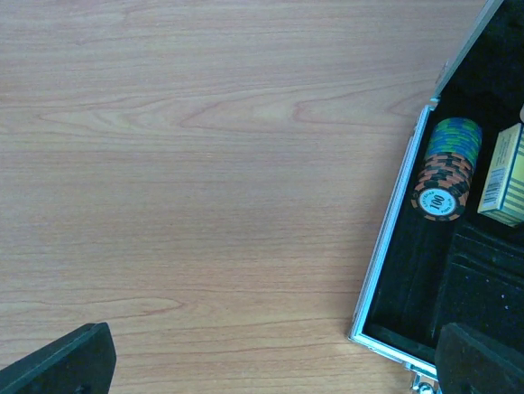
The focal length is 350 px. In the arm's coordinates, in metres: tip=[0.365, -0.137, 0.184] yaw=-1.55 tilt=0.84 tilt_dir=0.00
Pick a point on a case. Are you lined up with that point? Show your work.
Case: at (485, 275)
Going straight down, the gripper lands at: (268, 361)
Gap right in the picture ~ 0.164 m
Gap up in the picture ~ 0.062 m
Picture right, in the arm's axes = (cos(yaw), sin(yaw)) = (cos(-1.55), sin(-1.55)) = (0.021, -1.000)
Picture up, in the arm's axes = (-sin(yaw), cos(yaw)) = (1.000, 0.021)
Move = gap right * picture right + gap up * picture up = 0.164 * (0.021, -1.000) + 0.062 * (1.000, 0.021) = (0.065, -0.163) m
Goal = tip + move = (0.365, -0.137) + (0.065, -0.163) = (0.430, -0.300) m
Distance to move = sqrt(0.065**2 + (-0.163)**2) = 0.175 m
Lined up (within 0.02 m)? 0.175 >= 0.02, so no
